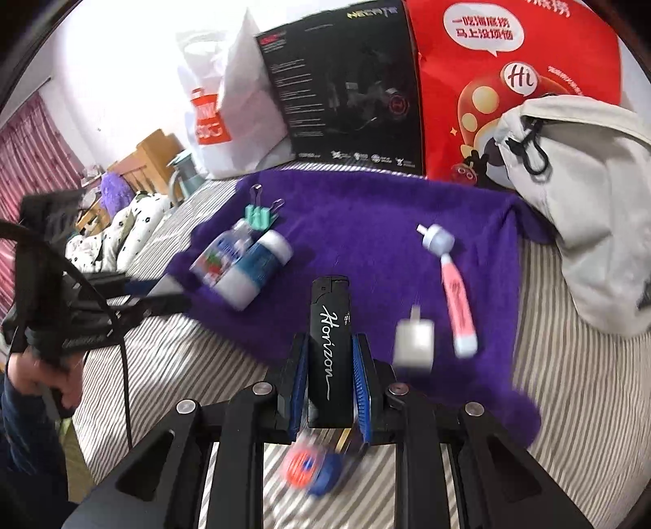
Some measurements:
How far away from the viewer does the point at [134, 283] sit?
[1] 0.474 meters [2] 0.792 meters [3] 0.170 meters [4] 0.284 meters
[3] 0.170 meters
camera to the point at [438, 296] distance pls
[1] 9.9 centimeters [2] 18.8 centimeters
[2] 18.8 centimeters
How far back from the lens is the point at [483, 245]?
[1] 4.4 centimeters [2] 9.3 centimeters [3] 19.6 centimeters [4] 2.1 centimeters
[3] 19.6 centimeters
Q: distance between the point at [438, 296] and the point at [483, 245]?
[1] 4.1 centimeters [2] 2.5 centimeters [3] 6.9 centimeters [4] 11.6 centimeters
[3] 6.9 centimeters
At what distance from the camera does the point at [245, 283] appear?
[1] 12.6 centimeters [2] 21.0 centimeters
[2] 21.0 centimeters
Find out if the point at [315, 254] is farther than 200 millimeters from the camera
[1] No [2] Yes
[2] Yes
